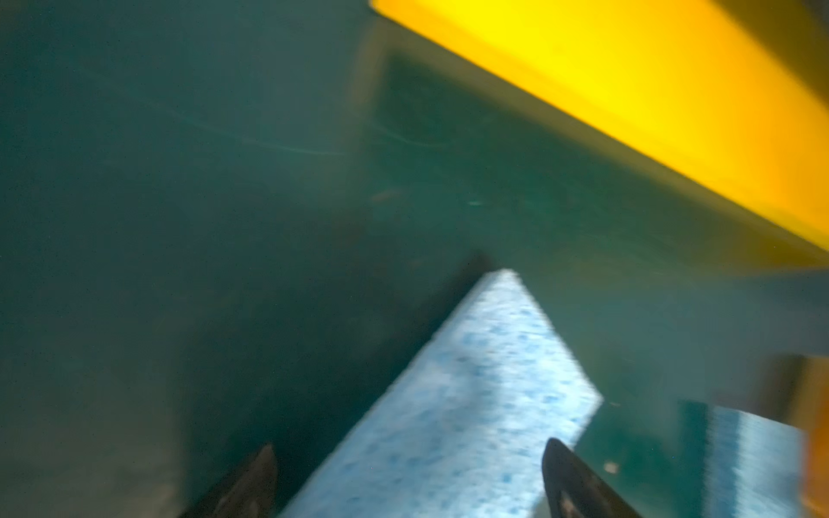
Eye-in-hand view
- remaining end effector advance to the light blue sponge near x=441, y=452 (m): 0.007
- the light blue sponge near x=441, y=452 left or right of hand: right
